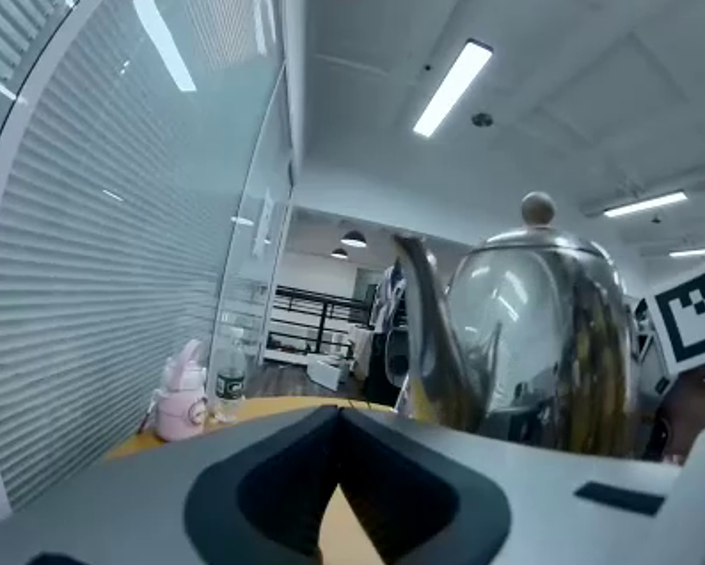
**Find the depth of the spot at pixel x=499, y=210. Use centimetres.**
I'd say 391.4 centimetres.

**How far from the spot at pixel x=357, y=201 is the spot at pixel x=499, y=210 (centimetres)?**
Best guess: 230.7 centimetres.

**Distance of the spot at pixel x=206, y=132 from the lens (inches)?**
28.3 inches from the camera.

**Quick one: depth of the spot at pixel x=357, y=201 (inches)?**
It's 138.0 inches away.

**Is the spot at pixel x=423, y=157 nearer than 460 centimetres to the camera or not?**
Yep.

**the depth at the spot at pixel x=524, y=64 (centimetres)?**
205.0 centimetres.

